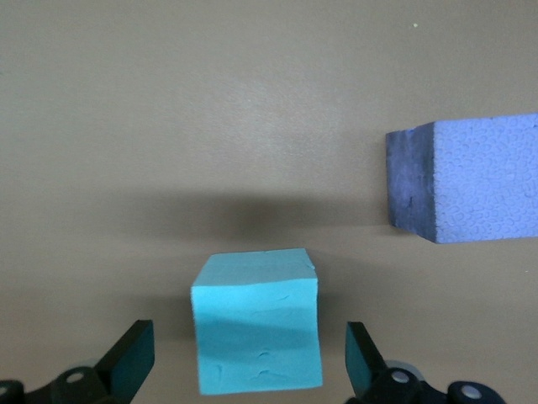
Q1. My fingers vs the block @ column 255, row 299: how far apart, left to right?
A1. 0.1 in right

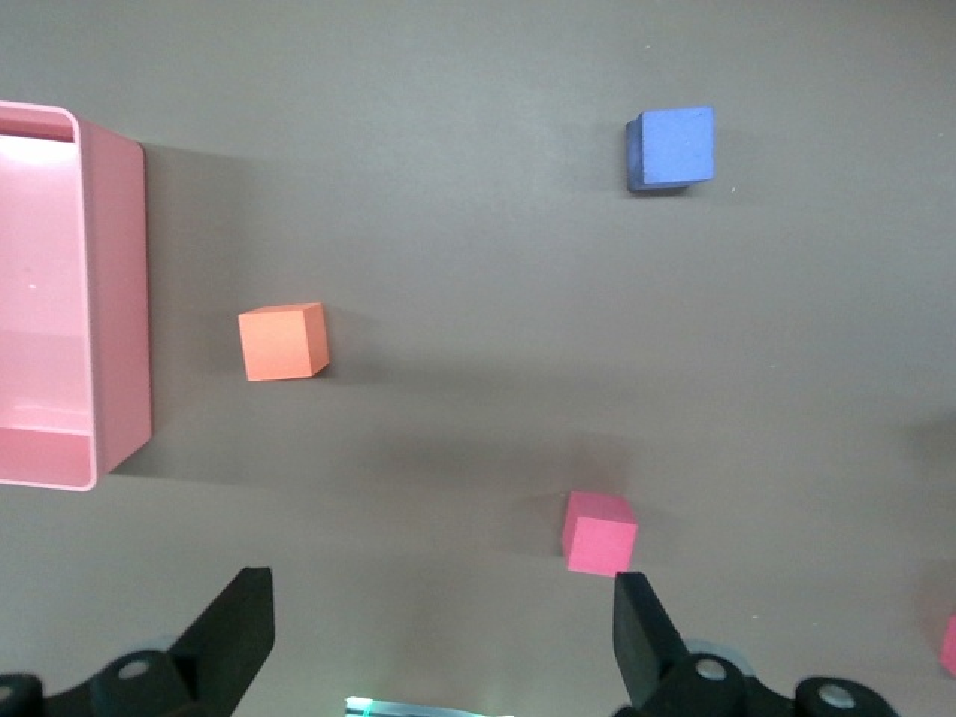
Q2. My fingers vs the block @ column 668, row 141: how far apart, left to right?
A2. 6.5 in right

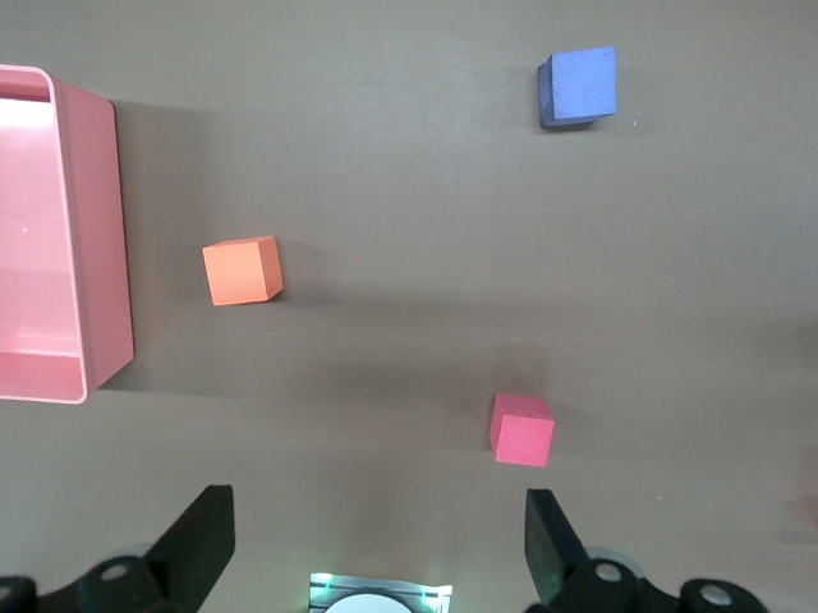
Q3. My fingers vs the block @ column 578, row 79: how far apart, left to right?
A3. 6.5 in right

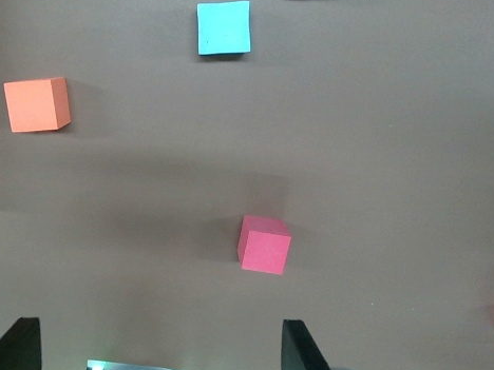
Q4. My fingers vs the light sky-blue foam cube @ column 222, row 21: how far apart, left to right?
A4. 1.9 in right

